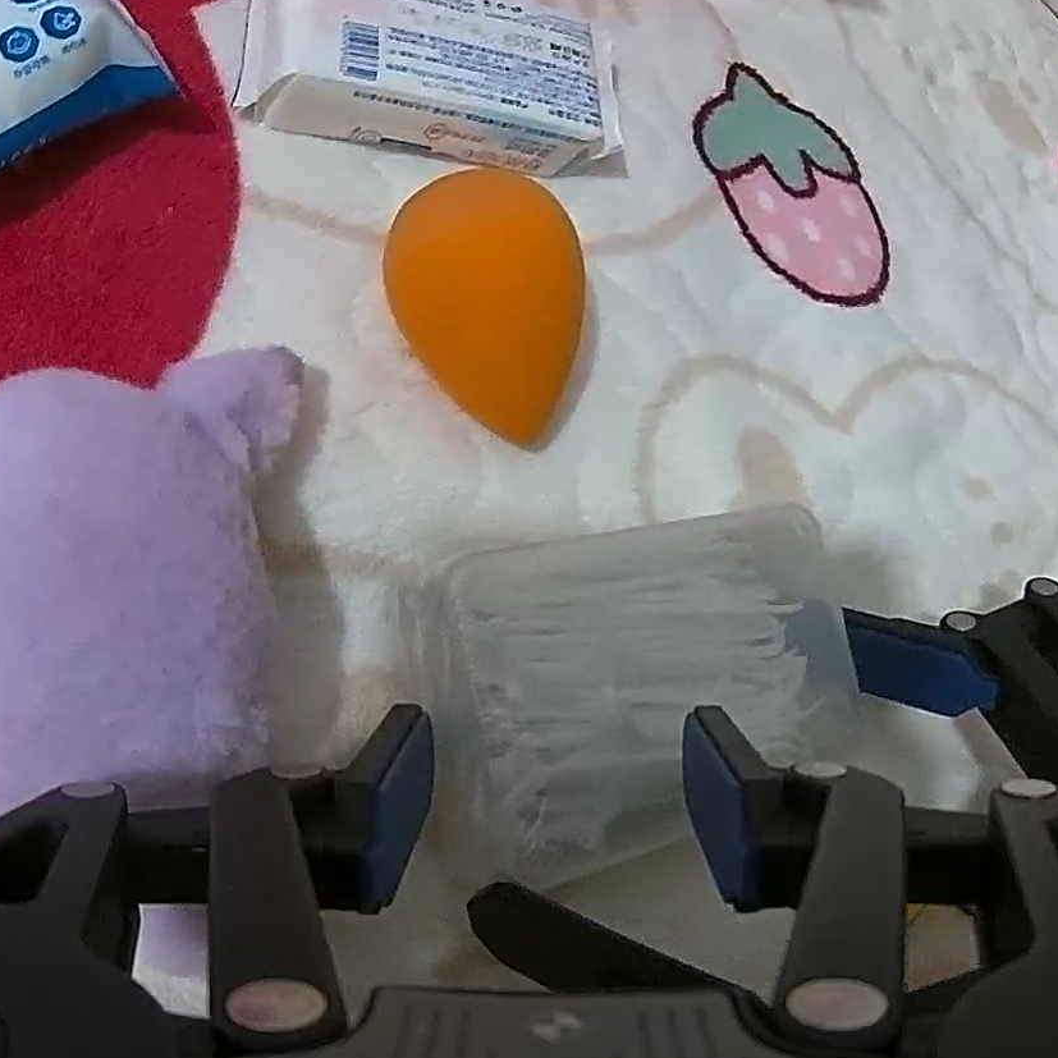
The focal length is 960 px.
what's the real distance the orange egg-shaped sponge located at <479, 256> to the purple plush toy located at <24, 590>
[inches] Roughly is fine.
4
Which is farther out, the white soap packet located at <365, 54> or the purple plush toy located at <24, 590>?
white soap packet
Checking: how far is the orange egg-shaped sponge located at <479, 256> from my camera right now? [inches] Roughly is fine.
7
